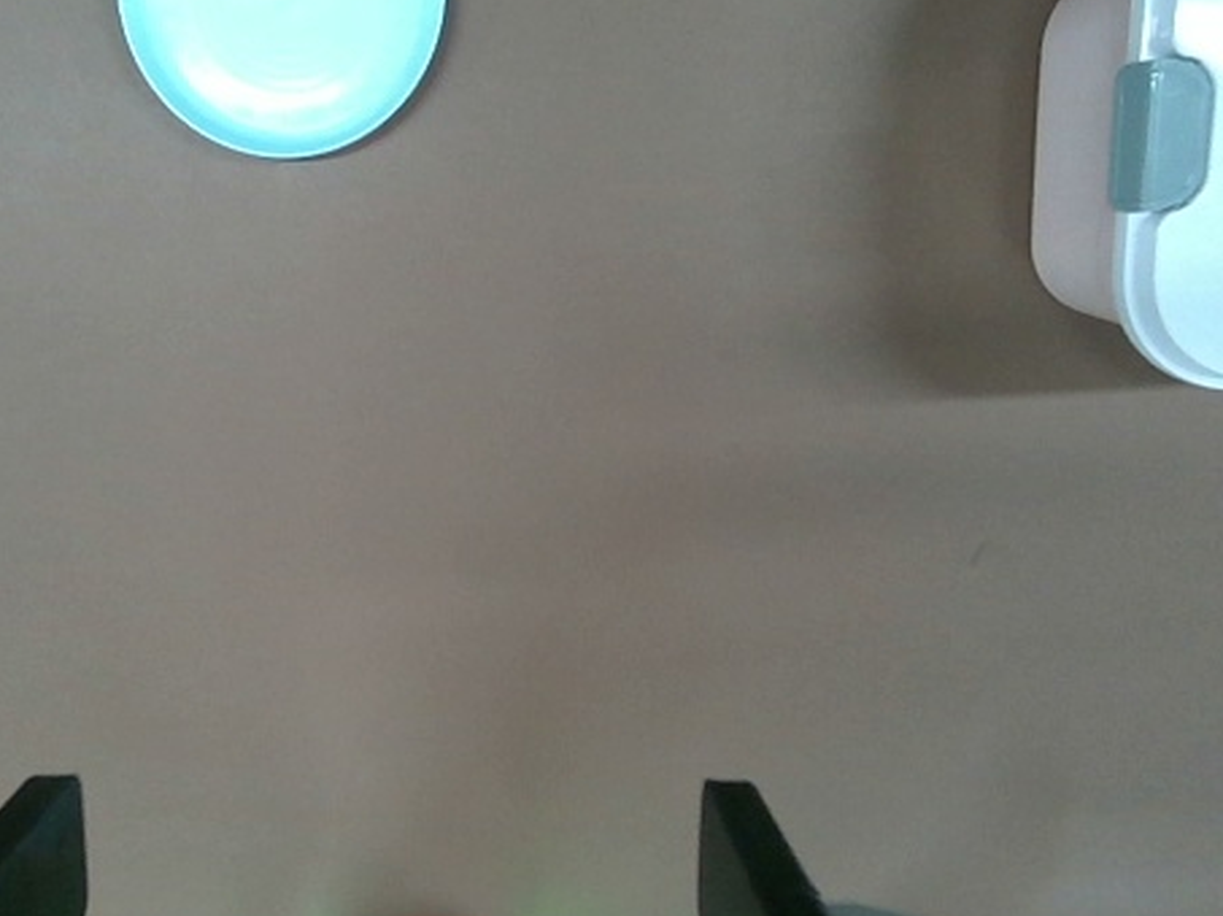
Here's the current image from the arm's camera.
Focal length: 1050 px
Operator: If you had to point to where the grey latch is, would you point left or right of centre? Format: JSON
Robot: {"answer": "right"}
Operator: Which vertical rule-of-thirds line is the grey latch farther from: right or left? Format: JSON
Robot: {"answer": "left"}
